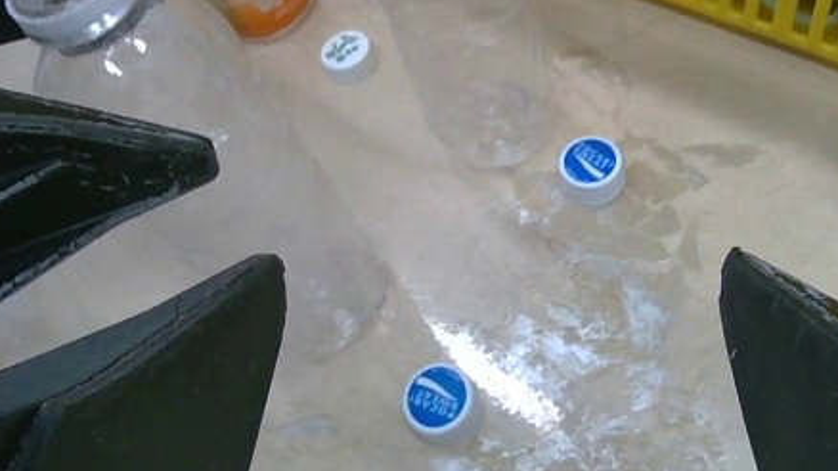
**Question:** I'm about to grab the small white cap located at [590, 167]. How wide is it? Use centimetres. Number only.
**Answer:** 3.0

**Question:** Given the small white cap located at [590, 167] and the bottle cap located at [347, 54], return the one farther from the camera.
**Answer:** bottle cap

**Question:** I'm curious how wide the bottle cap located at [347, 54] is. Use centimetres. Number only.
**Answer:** 2.8

